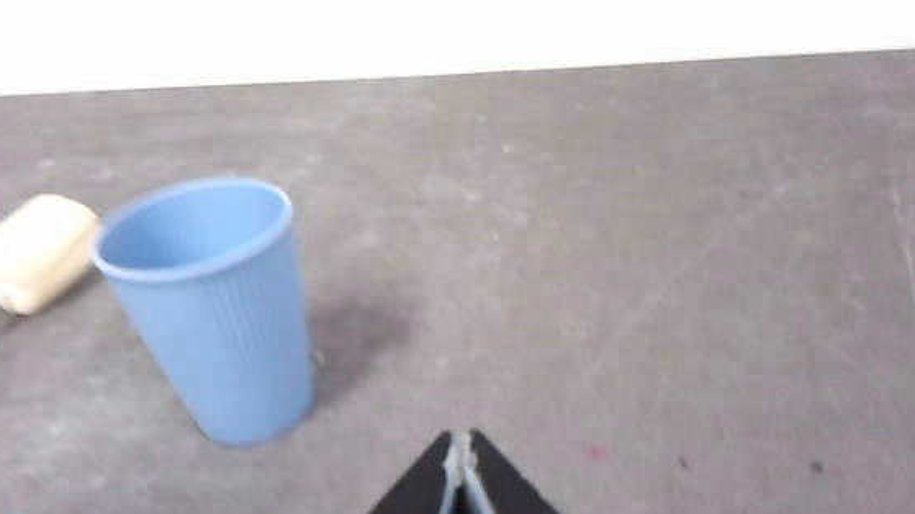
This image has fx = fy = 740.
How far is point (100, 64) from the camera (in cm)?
78.4
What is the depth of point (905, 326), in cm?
36.0
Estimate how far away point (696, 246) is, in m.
0.437
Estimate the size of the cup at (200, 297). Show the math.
True size ≈ 11.7 cm
Edges: (186, 183), (218, 441)
Size in pixels = √((218 − 186)² + (441 − 183)²) = 260 px
